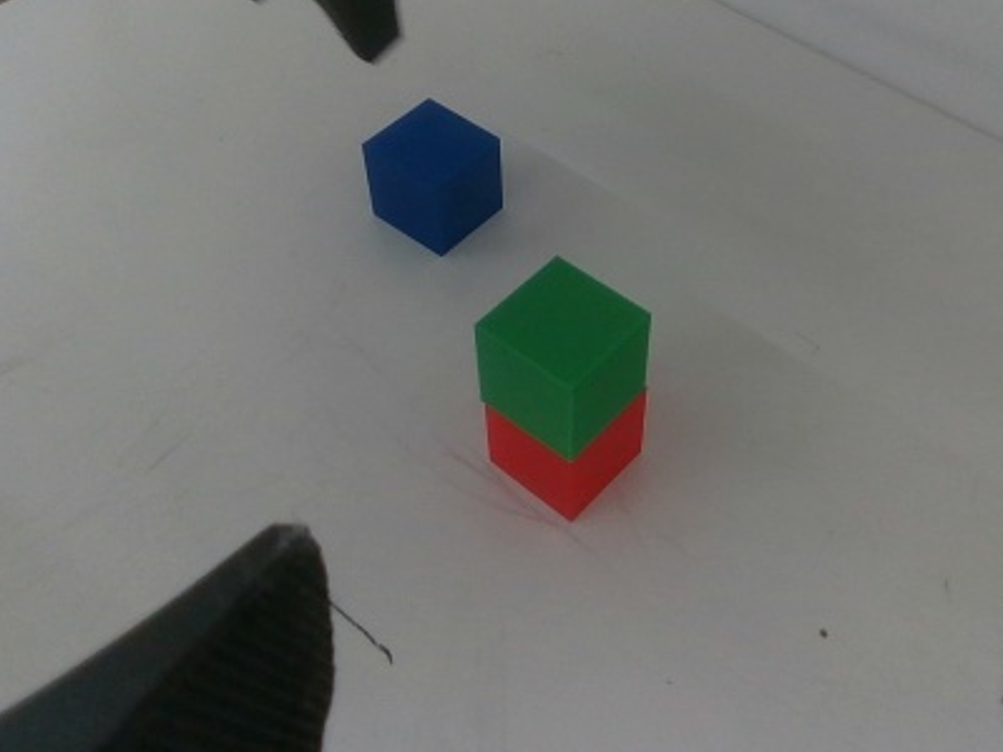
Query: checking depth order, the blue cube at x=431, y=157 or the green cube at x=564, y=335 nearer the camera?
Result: the green cube
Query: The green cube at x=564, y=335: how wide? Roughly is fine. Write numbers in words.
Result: seven centimetres
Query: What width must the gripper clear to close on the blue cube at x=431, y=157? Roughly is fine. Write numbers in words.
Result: seven centimetres
